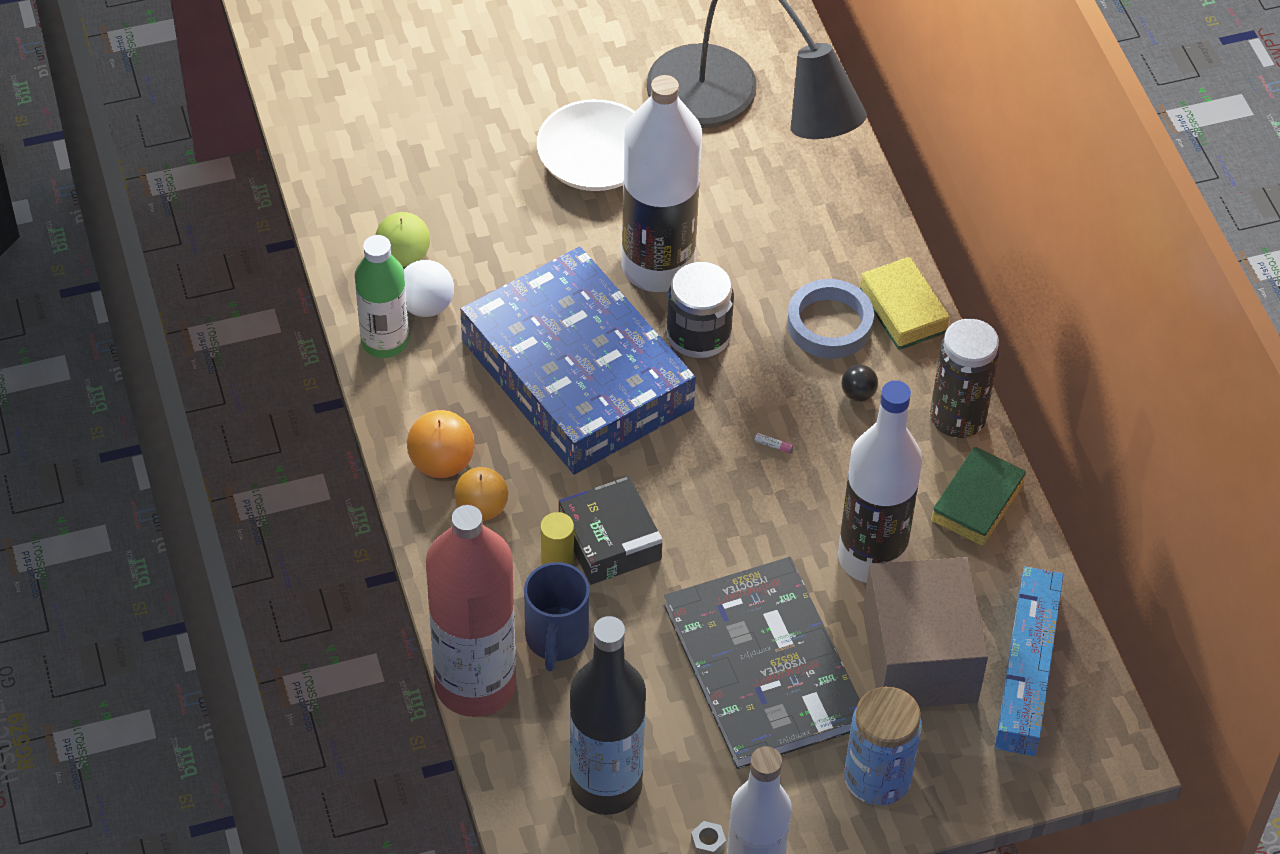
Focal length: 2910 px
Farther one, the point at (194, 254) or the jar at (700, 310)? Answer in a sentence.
The point at (194, 254) is further away.

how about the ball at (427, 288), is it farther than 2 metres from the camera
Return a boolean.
True

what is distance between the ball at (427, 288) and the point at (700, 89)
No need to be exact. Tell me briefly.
Best guess: 0.5 metres.

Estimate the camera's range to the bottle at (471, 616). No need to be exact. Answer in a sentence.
I'd say 2.9 metres.

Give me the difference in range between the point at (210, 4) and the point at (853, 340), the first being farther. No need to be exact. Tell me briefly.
Something like 1.1 metres.

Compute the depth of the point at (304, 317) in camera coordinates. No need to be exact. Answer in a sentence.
The point at (304, 317) sits about 4.6 metres away.

